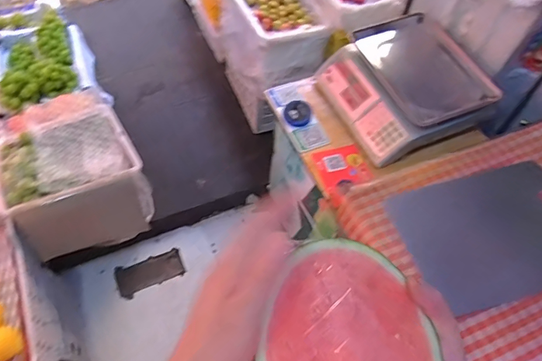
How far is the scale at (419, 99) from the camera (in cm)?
108.2
